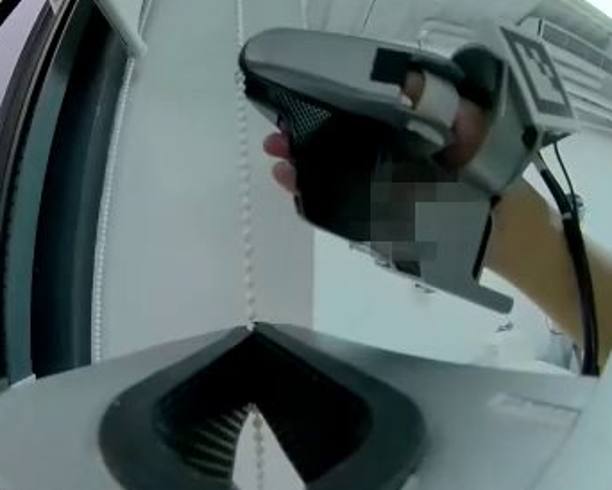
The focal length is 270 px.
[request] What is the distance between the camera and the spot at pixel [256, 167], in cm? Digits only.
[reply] 25.4
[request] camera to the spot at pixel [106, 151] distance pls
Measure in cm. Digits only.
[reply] 22.2
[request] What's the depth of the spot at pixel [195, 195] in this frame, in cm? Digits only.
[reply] 24.5
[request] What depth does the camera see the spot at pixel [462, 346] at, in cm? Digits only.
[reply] 190.0
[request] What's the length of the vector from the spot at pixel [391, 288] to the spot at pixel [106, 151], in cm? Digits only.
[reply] 186.6
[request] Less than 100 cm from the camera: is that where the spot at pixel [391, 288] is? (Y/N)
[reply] N.
